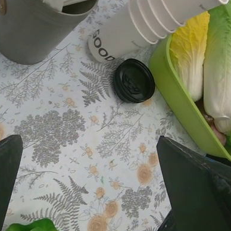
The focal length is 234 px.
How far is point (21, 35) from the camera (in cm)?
31.5
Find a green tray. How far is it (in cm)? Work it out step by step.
Pixel: (186, 107)
Edge pixels: (156, 48), (222, 157)
Apparent span = sqrt((222 - 156)^2 + (157 - 48)^2) = 127 px
Physical span ≈ 29.9 cm
Distance = focal length * physical span / apparent span = 234 * 29.9 / 127 = 55.1 cm
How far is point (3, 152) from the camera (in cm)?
12.0
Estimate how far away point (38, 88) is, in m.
0.40
